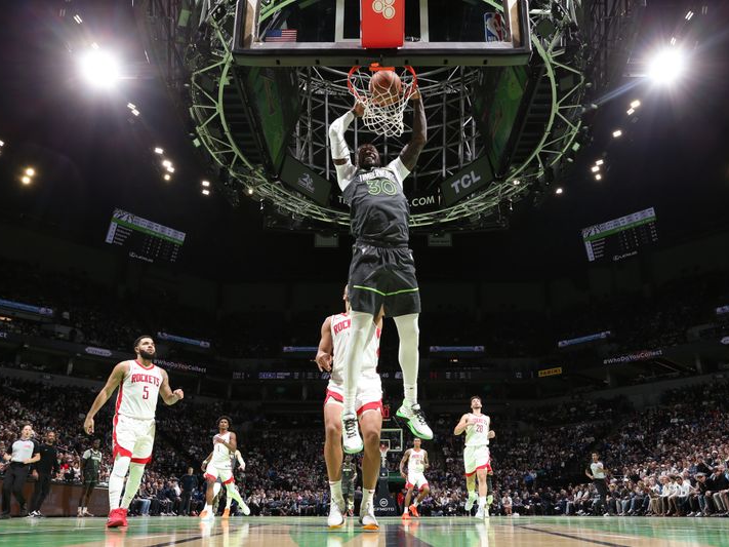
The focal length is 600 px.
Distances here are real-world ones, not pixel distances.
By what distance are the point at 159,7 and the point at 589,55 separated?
9.62m

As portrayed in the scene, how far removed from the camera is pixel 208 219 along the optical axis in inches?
1423

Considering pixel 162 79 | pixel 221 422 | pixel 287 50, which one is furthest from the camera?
pixel 162 79

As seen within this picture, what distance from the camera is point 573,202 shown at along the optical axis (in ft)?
111

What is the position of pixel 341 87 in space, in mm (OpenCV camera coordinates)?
(-702, -5808, 18775)

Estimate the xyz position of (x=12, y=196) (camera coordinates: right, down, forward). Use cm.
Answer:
(-1806, -395, 3127)

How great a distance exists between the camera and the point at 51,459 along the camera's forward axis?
42.0 feet

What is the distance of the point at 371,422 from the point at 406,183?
17.3 m

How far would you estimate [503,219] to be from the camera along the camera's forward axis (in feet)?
66.5

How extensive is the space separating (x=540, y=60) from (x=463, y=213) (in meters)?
7.51

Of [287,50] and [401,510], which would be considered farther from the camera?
[401,510]

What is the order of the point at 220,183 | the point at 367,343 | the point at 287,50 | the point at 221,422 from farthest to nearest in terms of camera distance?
1. the point at 220,183
2. the point at 221,422
3. the point at 287,50
4. the point at 367,343

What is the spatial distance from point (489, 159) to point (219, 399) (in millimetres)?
28634

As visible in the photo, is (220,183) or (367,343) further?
(220,183)

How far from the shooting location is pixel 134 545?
306cm

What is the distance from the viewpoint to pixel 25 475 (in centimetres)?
1161

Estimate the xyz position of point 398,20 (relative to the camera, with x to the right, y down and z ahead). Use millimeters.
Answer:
(420, -3132, 7402)

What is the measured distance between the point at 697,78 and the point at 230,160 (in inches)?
703

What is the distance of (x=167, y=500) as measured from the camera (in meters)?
21.4

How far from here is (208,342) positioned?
4010 centimetres

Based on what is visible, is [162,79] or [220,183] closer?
[162,79]

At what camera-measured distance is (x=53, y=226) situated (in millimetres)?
34134

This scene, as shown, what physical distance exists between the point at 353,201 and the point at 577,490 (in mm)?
23512
